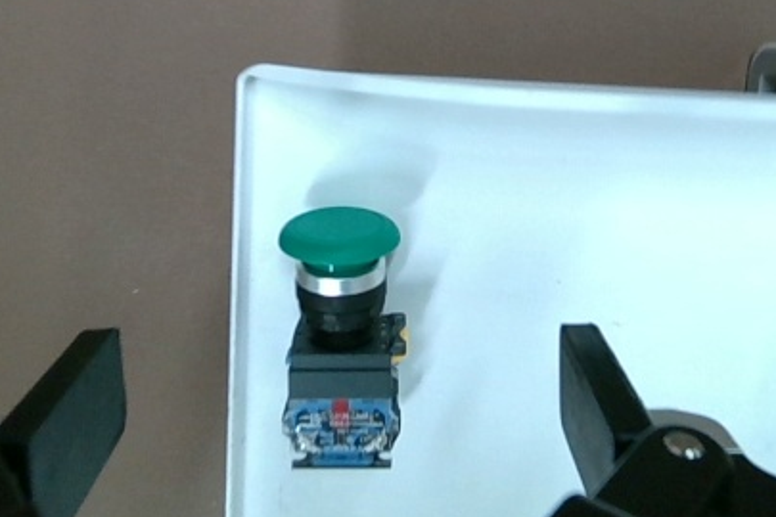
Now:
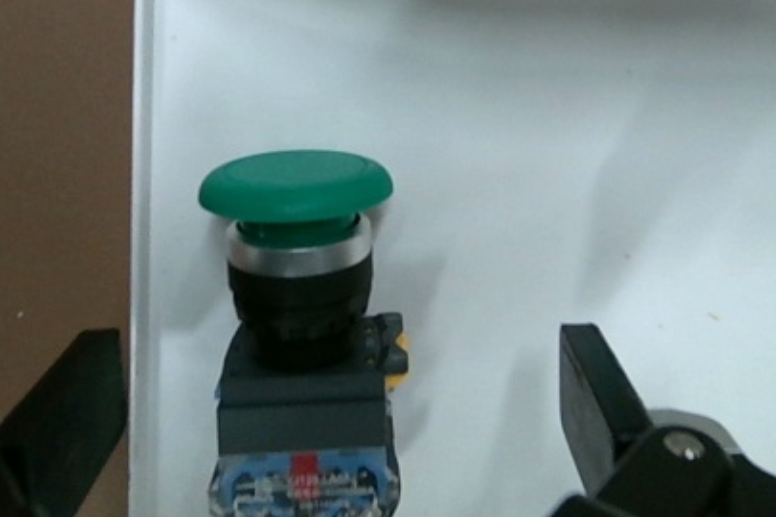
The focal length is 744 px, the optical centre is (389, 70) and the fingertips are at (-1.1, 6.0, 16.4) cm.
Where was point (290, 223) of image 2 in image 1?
[334, 264]
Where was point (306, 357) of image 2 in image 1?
[342, 342]
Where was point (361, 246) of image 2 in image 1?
[379, 275]
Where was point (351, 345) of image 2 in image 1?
[371, 335]
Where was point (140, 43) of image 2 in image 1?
[238, 129]
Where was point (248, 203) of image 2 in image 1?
[308, 250]
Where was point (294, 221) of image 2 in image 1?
[337, 263]
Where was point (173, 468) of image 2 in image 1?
[258, 404]
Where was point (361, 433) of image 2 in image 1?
[375, 390]
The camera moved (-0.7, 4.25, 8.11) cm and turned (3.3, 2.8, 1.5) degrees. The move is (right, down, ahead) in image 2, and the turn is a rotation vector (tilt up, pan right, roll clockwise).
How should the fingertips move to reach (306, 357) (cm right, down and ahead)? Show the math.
In image 1: (342, 342)
Lens distortion: small
Without the rotation = (342, 342) rotated by (-3.3, -2.8, -1.5) degrees = (312, 395)
Parallax in y = 395 − 357 = 38 px
Pixels from centre = 395 − 70 = 325 px
Depth = (focal length × move down − pixels from centre × move ahead) ÷ parallax = (744 × 4.25 − 325 × 8.11) ÷ 38 = (3162 − 2635.75) ÷ 38 = 526.25 ÷ 38 = 13.8 cm
Right of the camera = (x − centre x) × depth ÷ focal length = (306 − 389) × 13.8 ÷ 744 = -1.5 cm
Down from the camera = (y − centre y) × depth ÷ focal length = (357 − 70) × 13.8 ÷ 744 = 5.3 cm
Offset = (right, down, depth) − fingertips = (-1.5, 5.3, 13.8) − (-1.1, 6.0, 16.4) = (-0.4, -0.7, -2.6) cm
Is that point where the fingertips would close? maybe
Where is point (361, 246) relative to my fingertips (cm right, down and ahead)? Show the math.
In image 1: (379, 275)
Lens distortion: small
Without the rotation = (379, 275) rotated by (-3.3, -2.8, -1.5) degrees = (348, 323)
Parallax in y = 323 − 246 = 77 px
Pixels from centre = 323 − 70 = 253 px
Depth = (focal length × move down − pixels from centre × move ahead) ÷ parallax = (744 × 4.25 − 253 × 8.11) ÷ 77 = (3162 − 2051.83) ÷ 77 = 1110.17 ÷ 77 = 14.4 cm
Right of the camera = (x − centre x) × depth ÷ focal length = (361 − 389) × 14.4 ÷ 744 = -0.5 cm
Down from the camera = (y − centre y) × depth ÷ focal length = (246 − 70) × 14.4 ÷ 744 = 3.4 cm
Offset = (right, down, depth) − fingertips = (-0.5, 3.4, 14.4) − (-1.1, 6.0, 16.4) = (0.6, -2.6, -2.0) cm
Is that point where the fingertips would close? no
